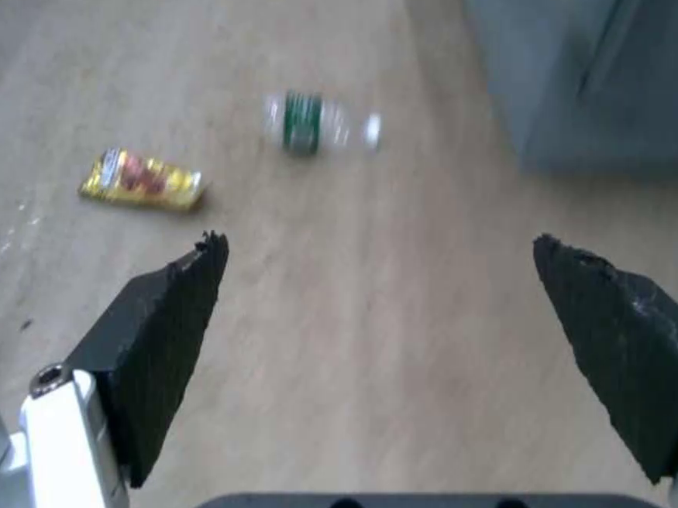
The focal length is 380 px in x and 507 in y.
For this image, is the camera closer to the spot at pixel <416, 181> or not, when compared with the spot at pixel <55, 56>? Return a boolean. -> True
Which of the spot at pixel <455, 129> and the spot at pixel <172, 50> is the camera farther from? -> The spot at pixel <172, 50>, it's more distant.
Tell me how far into the scene the spot at pixel <32, 73> sits, measured from the camera. (in centimeters) -> Approximately 72 cm.
